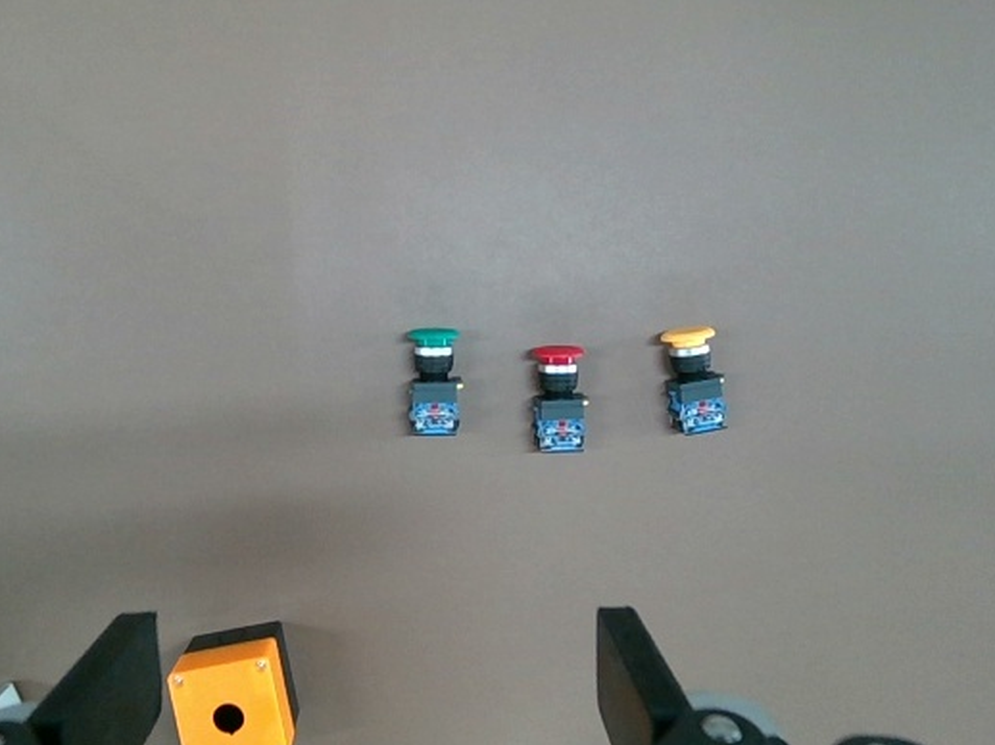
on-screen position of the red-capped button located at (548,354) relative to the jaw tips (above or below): Above
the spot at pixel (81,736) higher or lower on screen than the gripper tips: Lower
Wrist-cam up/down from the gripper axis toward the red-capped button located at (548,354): Up
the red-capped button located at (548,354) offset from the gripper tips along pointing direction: 15.3 inches
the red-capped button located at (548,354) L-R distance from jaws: Right 4.1 inches
